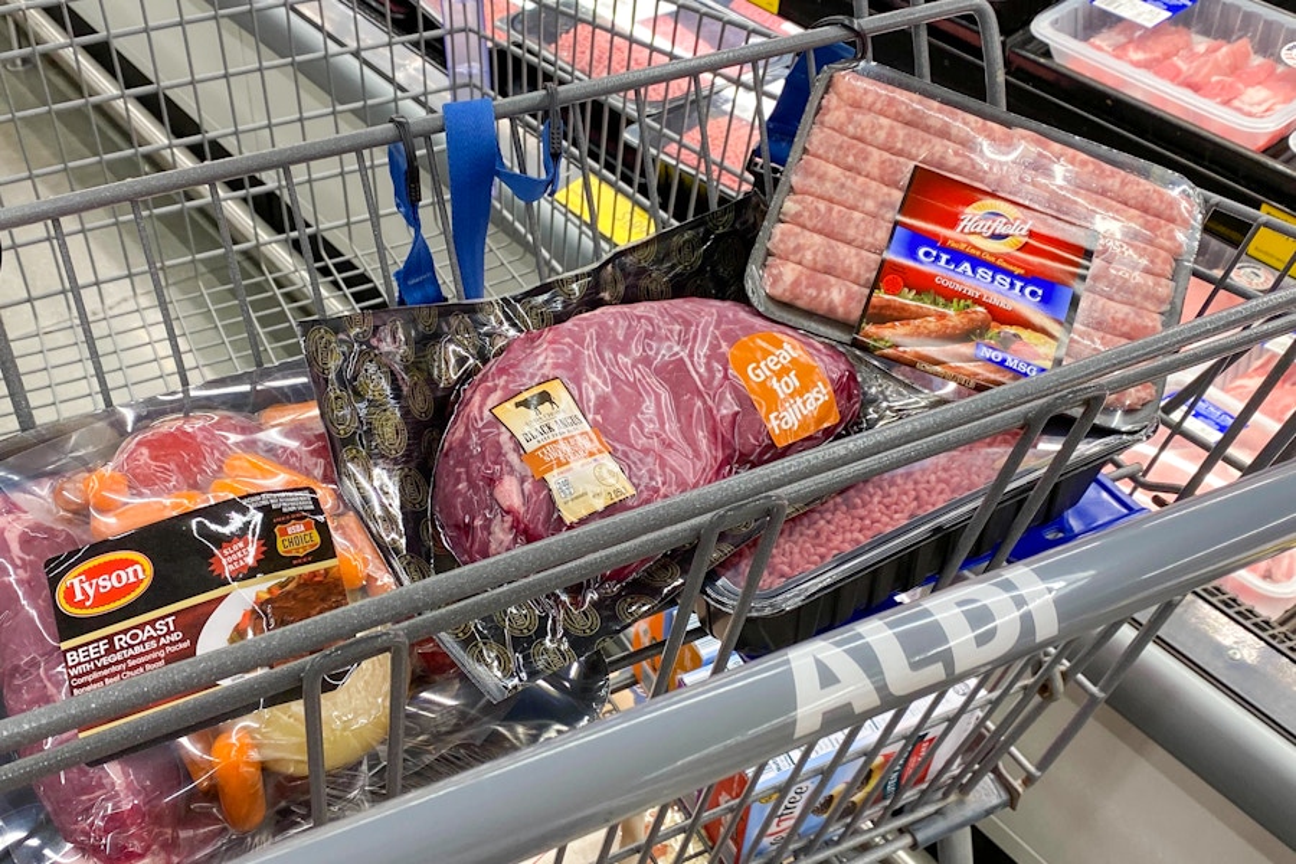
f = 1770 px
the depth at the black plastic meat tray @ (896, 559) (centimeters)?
The black plastic meat tray @ (896, 559) sits about 95.0cm away.
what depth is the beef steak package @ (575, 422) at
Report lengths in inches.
That's 37.5in.
